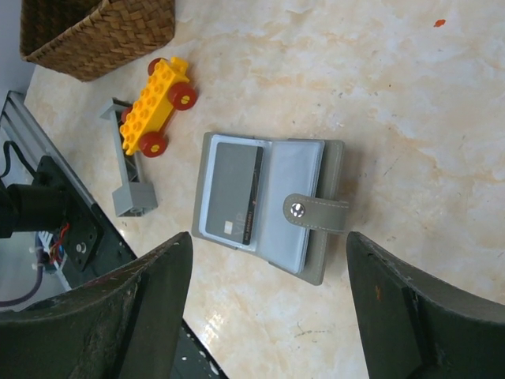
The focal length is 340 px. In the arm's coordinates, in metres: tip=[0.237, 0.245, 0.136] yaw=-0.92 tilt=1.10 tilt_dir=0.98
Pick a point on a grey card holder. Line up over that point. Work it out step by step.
Grey card holder: at (300, 212)
Spot straight below the gripper: (361, 237)
Gap right in the picture ≈ -0.025 m
Gap up in the picture ≈ 0.017 m
Picture right, in the arm's axes = (cos(yaw), sin(yaw)) = (cos(-0.92), sin(-0.92)) = (0.606, -0.796)
Picture up, in the arm's axes = (-sin(yaw), cos(yaw)) = (0.796, 0.606)
Move = gap right × picture right + gap up × picture up = -0.025 × (0.606, -0.796) + 0.017 × (0.796, 0.606) = (-0.002, 0.030) m
New position = tip + move = (0.237, 0.245) + (-0.002, 0.030) = (0.235, 0.275) m
Distance to move = √((-0.002)² + 0.030²) = 0.030 m
Lined up before the move (within 0.02 m)? 0.030 ≥ 0.02, so no
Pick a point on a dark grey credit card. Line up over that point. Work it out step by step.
Dark grey credit card: at (237, 165)
Spot straight below the gripper: (361, 237)
Gap right in the picture ≈ -0.106 m
Gap up in the picture ≈ 0.063 m
Picture right, in the arm's axes = (cos(yaw), sin(yaw)) = (cos(-0.92), sin(-0.92)) = (0.606, -0.796)
Picture up, in the arm's axes = (-sin(yaw), cos(yaw)) = (0.796, 0.606)
Move = gap right × picture right + gap up × picture up = -0.106 × (0.606, -0.796) + 0.063 × (0.796, 0.606) = (-0.014, 0.123) m
New position = tip + move = (0.237, 0.245) + (-0.014, 0.123) = (0.223, 0.368) m
Distance to move = √((-0.014)² + 0.123²) = 0.124 m
Lined up before the move (within 0.02 m)? 0.124 ≥ 0.02, so no
